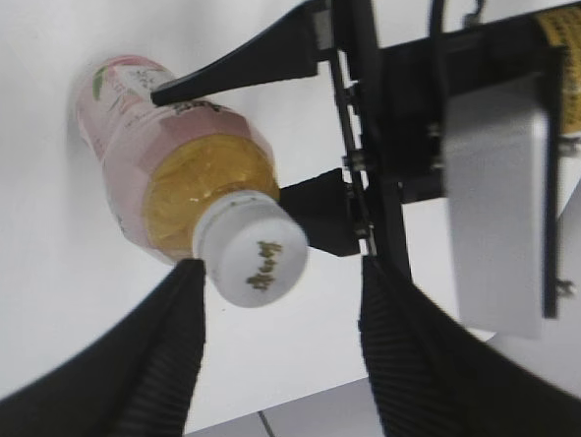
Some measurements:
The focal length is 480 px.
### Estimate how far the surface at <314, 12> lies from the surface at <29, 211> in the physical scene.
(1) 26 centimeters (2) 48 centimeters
(1)

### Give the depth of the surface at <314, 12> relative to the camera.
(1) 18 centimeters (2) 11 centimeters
(1)

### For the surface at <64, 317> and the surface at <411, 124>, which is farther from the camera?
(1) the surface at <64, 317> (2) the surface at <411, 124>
(1)

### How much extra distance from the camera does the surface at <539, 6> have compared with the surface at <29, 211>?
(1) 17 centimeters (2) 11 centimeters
(1)

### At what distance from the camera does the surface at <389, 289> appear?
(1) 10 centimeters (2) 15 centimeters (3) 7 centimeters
(1)

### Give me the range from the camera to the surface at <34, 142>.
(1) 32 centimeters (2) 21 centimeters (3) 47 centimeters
(1)

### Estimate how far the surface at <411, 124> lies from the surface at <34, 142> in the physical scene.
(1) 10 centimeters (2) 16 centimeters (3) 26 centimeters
(3)

